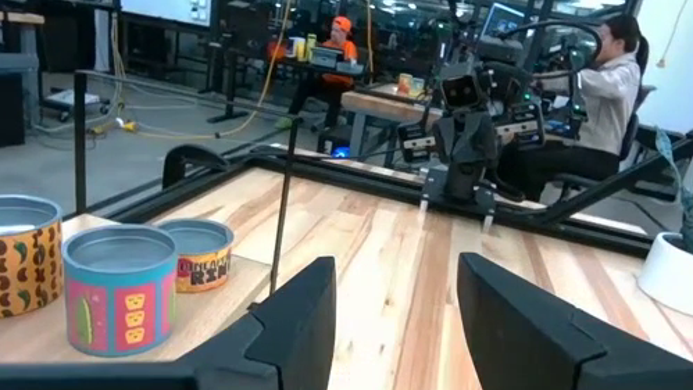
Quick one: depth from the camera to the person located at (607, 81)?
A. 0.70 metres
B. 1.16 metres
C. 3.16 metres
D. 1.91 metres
D
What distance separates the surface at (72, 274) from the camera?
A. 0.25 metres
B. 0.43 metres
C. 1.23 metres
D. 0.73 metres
A
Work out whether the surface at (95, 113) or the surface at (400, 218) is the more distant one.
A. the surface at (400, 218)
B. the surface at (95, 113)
B
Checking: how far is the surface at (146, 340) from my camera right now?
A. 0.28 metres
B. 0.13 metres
A
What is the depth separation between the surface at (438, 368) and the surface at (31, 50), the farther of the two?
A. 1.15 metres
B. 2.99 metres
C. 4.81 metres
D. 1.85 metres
B
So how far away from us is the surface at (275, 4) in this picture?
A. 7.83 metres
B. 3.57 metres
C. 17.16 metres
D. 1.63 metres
B
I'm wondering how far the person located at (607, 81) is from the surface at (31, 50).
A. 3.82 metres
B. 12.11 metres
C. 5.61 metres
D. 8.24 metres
A
